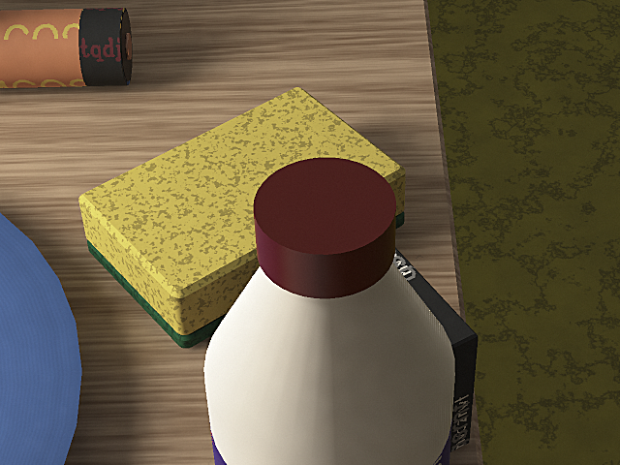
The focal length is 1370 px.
(1) Not the pixel distance, the real one: how far is the sponge at column 205, row 212 from the battery at column 65, row 47? [millimeters]
Solution: About 123 mm
(2) Not the pixel distance, the real one: how far is the bottle at column 328, row 334 from point column 537, row 325? [millimeters]
Solution: About 1315 mm
(3) Not the pixel distance, the real one: how far is point column 343, row 411 from point column 135, row 220? [millimeters]
Solution: About 208 mm
(4) Not the pixel distance, the real one: how far is point column 445, row 418 from point column 95, row 195? [millimeters]
Solution: About 220 mm
